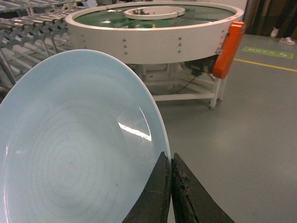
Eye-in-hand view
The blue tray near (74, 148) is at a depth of 14.5 cm.
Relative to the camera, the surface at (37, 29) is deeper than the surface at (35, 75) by 171.7 cm.
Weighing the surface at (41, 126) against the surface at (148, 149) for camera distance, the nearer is the surface at (148, 149).
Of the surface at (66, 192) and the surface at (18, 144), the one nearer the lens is the surface at (66, 192).
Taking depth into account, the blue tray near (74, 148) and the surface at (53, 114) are 3.7 cm apart.
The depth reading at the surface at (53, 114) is 15.7 cm.
